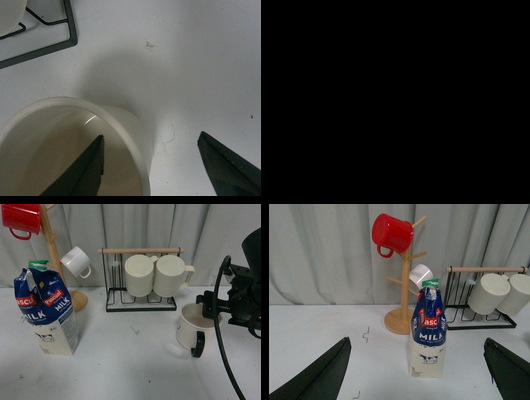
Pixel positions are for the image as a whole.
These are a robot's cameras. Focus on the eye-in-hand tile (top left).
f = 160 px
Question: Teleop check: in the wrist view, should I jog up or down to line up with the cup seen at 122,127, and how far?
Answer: 1.6 centimeters up

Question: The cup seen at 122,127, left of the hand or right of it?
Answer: left

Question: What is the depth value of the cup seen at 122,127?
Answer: around 8.3 centimeters

